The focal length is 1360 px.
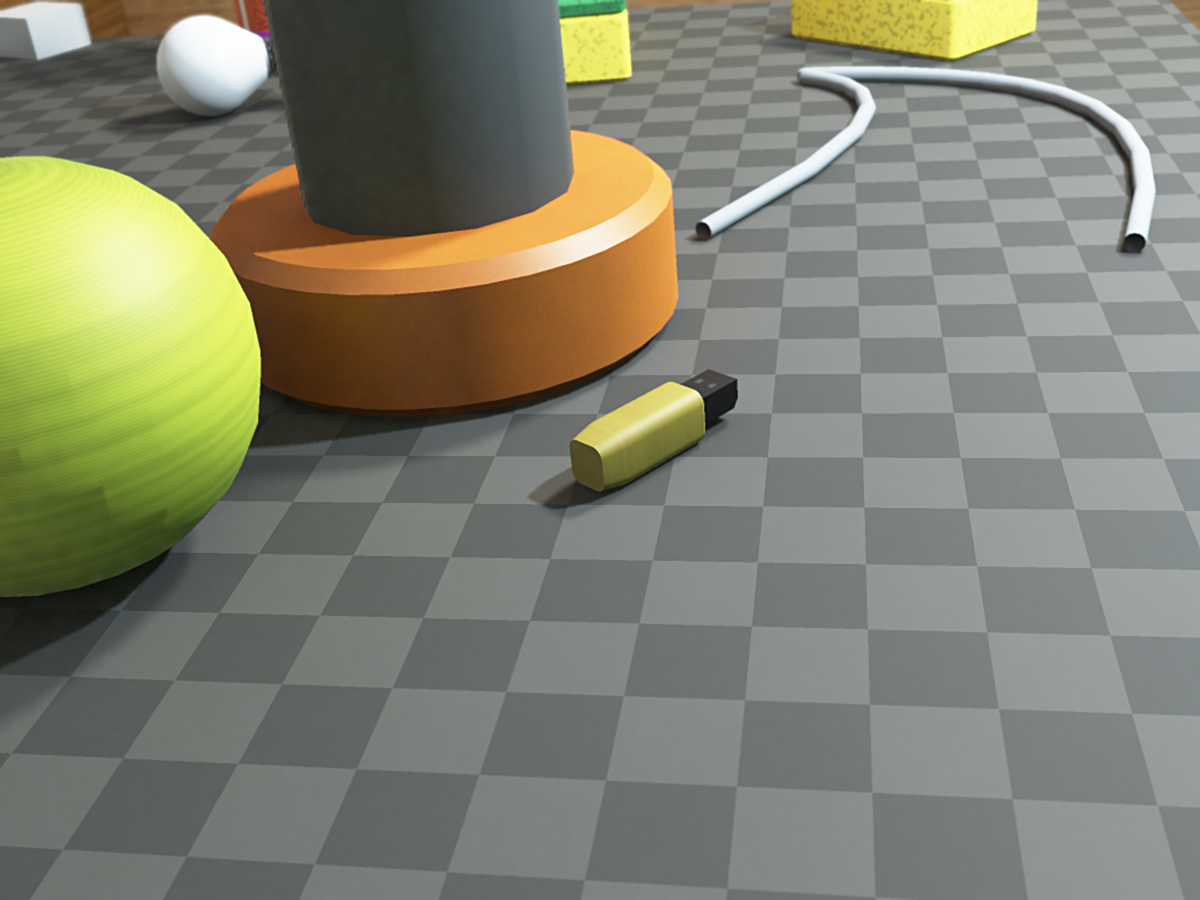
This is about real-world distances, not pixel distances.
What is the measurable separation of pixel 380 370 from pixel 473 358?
2.0cm

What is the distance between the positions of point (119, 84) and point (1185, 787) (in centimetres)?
56.6

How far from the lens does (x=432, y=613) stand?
23.5 cm

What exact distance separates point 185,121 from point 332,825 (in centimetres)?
42.2

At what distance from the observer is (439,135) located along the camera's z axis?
0.953 ft

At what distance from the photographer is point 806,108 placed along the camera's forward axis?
489mm

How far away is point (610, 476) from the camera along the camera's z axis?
262 millimetres

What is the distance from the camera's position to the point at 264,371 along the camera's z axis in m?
0.309

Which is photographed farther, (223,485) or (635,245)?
(635,245)

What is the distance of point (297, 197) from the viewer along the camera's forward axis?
33.2 centimetres

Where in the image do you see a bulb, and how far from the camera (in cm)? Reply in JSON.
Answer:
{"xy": [213, 65], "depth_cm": 52.7}

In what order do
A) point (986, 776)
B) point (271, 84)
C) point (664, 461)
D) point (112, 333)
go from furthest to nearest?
point (271, 84)
point (664, 461)
point (112, 333)
point (986, 776)

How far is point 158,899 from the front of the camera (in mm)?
182

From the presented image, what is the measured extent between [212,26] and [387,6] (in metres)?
0.286

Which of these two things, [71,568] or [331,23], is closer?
[71,568]

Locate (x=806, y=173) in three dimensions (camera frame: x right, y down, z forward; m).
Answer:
(0.063, -0.084, 0.414)

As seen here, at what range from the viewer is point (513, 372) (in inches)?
11.58

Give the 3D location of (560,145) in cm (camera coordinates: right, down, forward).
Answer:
(-0.9, -7.0, 31.2)
